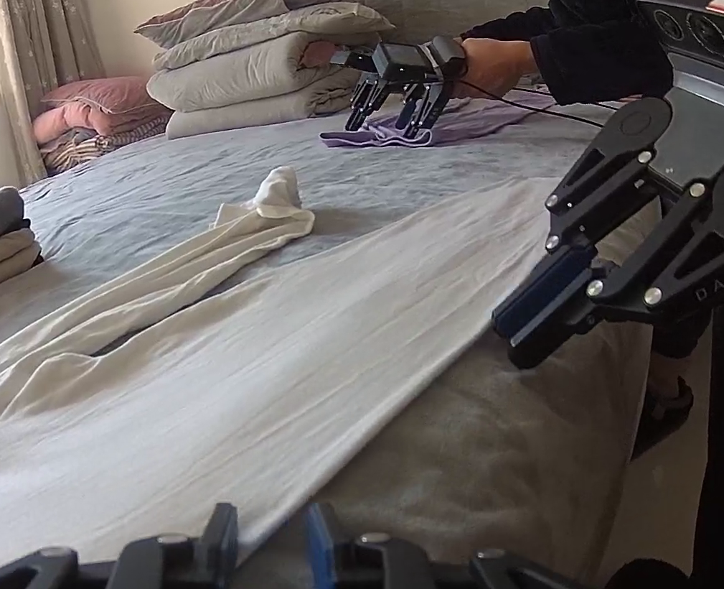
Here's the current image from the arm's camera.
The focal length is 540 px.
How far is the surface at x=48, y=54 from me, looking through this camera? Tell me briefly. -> The camera is separated from the surface at x=48, y=54 by 231.7 centimeters.
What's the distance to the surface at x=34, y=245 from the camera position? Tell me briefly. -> From the viewpoint of this photo, the surface at x=34, y=245 is 55.9 centimeters away.
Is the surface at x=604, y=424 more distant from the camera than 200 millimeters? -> yes
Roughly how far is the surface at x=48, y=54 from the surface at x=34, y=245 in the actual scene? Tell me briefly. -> The surface at x=48, y=54 and the surface at x=34, y=245 are 248.5 centimeters apart.
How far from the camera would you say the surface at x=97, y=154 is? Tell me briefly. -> The camera is separated from the surface at x=97, y=154 by 215.6 centimeters.
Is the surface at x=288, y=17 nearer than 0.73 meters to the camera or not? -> no
